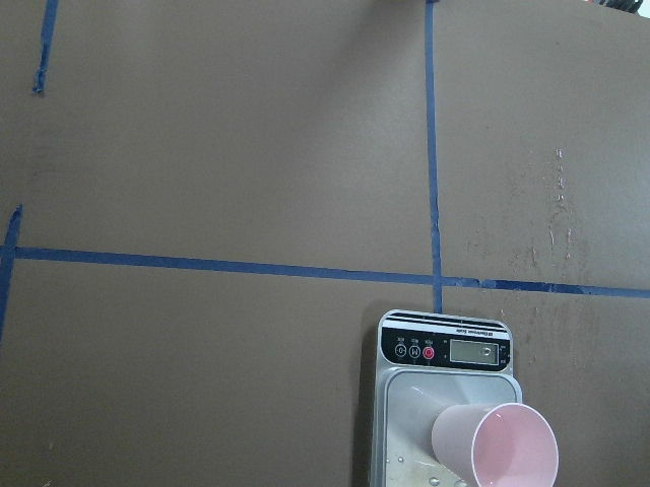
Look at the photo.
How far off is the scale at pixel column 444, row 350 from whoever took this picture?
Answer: 467 mm
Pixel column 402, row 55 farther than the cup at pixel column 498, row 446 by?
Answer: 131 mm
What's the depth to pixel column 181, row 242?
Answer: 437 mm
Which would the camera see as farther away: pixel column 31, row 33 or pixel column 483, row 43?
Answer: Pixel column 483, row 43
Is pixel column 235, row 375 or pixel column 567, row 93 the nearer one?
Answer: Pixel column 235, row 375
